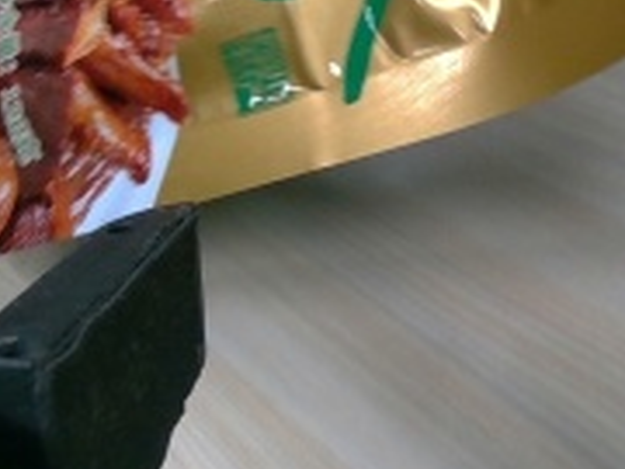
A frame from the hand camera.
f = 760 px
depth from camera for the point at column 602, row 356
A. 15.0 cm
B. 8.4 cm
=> A
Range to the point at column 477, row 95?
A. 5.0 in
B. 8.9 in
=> A
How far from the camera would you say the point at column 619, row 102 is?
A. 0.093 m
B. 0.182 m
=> B
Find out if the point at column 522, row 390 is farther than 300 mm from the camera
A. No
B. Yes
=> A
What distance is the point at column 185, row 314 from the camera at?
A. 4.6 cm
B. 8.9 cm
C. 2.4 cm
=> B
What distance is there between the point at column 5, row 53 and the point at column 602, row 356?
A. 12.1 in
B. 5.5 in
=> B
